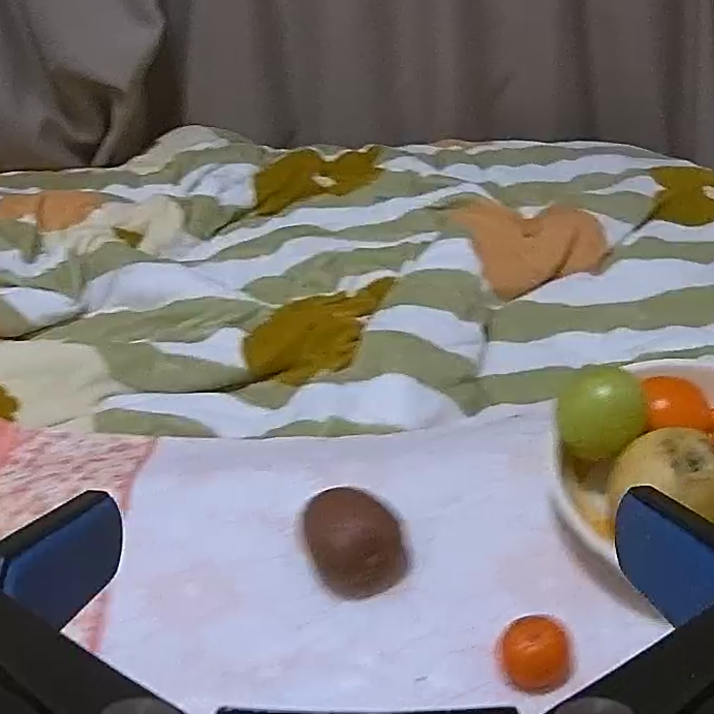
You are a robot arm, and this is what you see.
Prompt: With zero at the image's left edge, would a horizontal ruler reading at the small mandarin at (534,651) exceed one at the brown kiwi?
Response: yes

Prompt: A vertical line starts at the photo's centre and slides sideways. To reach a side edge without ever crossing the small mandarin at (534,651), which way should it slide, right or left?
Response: left

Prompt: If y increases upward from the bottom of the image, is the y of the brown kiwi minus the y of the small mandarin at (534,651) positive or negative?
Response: positive

